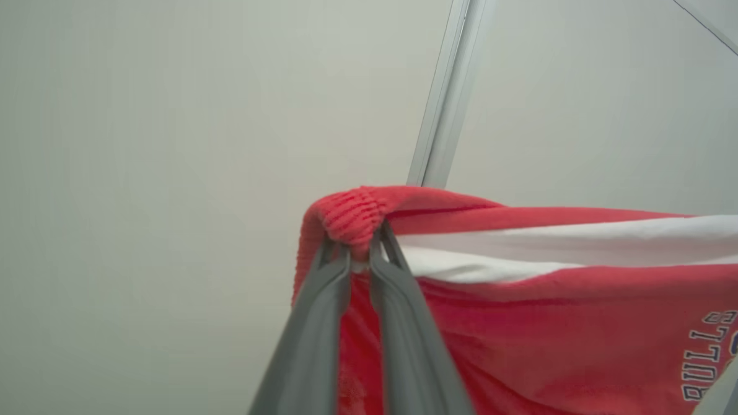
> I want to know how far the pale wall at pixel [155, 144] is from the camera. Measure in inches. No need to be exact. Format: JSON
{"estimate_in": 14}
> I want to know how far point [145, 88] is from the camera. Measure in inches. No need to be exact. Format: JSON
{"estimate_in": 14}
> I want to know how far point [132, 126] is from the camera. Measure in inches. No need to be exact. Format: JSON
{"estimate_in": 14}
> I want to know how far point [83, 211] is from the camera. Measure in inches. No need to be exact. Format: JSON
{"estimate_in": 14}
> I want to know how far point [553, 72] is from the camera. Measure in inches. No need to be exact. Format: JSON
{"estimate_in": 19}
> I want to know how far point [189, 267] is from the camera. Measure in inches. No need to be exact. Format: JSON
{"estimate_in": 16}
